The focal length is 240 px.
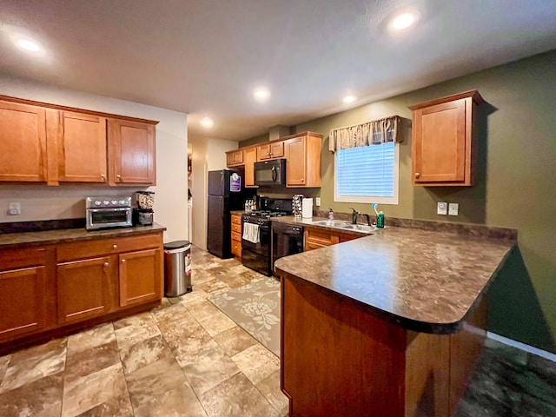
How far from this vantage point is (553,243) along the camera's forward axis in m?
2.04

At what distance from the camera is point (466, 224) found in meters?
2.46

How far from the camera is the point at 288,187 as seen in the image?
4117mm

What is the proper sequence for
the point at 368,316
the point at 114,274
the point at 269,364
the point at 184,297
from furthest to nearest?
the point at 184,297
the point at 114,274
the point at 269,364
the point at 368,316

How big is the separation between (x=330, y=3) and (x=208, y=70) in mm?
1315

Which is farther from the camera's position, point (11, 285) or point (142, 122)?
point (142, 122)

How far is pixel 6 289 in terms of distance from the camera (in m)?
2.02

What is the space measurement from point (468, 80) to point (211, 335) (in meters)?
3.52

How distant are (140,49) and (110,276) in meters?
2.14

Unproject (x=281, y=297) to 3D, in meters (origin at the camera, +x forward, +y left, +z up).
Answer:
(1.43, -0.02, -0.52)

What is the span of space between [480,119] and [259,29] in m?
2.21

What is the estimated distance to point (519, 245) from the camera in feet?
7.16

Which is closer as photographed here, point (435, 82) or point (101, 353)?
point (101, 353)

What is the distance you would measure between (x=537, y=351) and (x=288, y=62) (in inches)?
130

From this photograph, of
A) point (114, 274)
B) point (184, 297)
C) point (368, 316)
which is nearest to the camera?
point (368, 316)

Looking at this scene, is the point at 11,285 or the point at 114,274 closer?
the point at 11,285

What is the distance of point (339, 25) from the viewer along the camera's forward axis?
173 cm

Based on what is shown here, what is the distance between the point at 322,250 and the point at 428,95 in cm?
227

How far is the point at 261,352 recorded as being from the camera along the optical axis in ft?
6.79

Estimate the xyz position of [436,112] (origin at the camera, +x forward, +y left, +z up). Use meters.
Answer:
(2.34, -1.52, 0.92)

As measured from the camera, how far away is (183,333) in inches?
91.9

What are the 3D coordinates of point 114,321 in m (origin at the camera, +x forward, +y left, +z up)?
(2.57, 1.72, -1.18)

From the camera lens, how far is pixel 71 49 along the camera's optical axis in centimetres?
202
